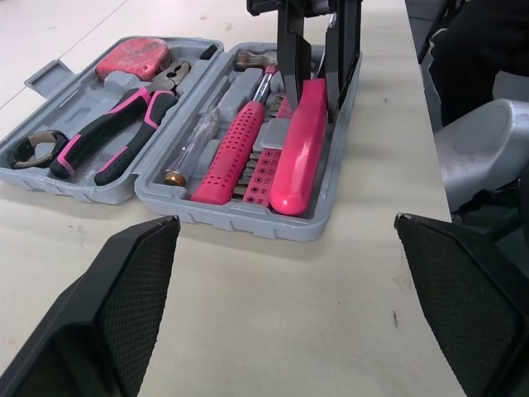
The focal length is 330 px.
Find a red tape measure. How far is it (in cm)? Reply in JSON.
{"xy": [132, 59], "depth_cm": 29.2}
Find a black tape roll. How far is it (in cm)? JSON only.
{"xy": [29, 149], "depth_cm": 23.9}
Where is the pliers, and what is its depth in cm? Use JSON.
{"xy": [97, 137], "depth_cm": 23.1}
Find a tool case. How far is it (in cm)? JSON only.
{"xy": [240, 222], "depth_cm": 17.4}
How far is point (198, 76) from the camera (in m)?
0.268
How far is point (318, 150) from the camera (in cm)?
18.6
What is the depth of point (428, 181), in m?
0.201
